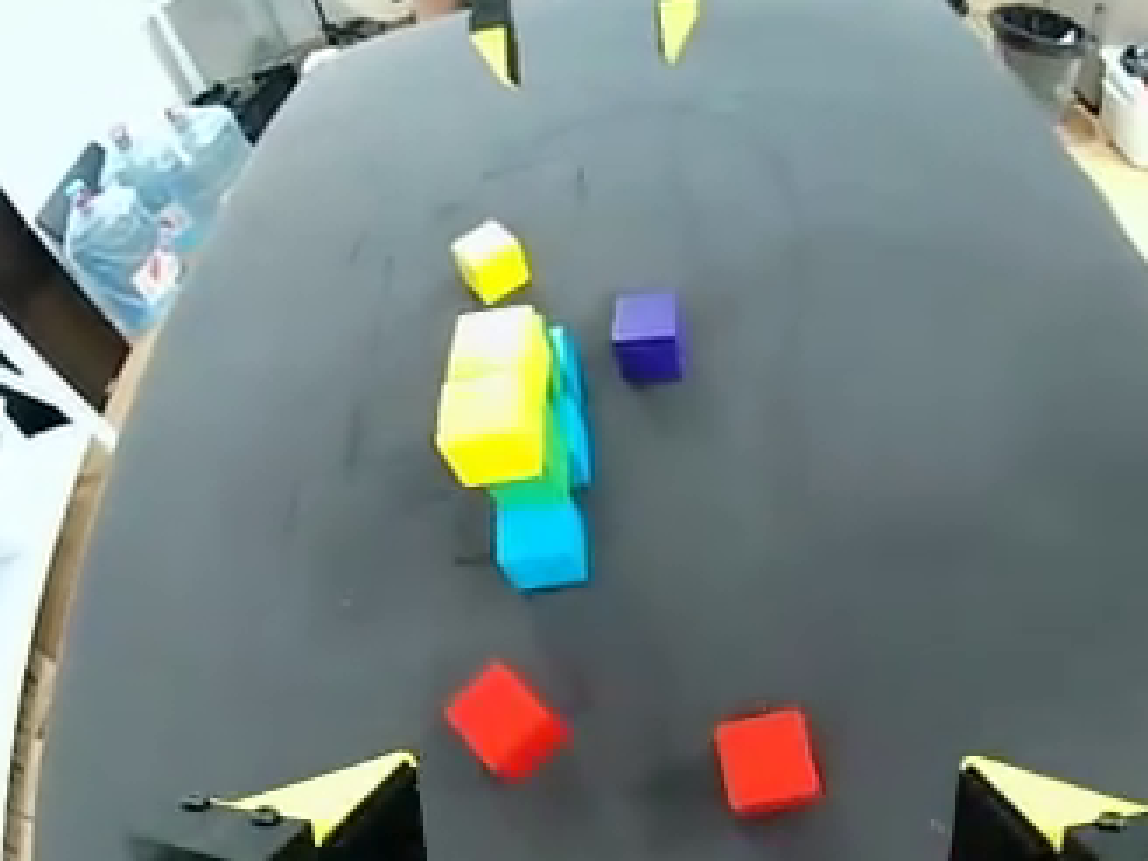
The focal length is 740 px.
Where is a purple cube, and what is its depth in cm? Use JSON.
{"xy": [645, 316], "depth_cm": 34.3}
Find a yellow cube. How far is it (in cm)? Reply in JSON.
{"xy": [491, 428], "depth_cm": 24.5}
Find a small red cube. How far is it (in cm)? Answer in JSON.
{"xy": [771, 771], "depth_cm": 23.5}
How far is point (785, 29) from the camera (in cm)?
54.4
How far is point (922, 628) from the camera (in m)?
0.28
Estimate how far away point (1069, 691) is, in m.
0.26
